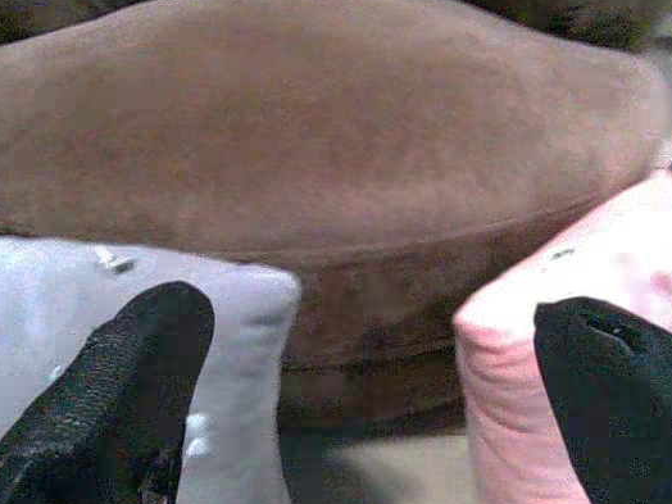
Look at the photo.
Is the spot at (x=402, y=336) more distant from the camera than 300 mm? Yes
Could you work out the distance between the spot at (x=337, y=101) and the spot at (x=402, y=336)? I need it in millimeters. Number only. 192
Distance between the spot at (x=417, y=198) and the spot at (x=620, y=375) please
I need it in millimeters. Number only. 285
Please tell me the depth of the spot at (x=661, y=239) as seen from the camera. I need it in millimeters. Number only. 345
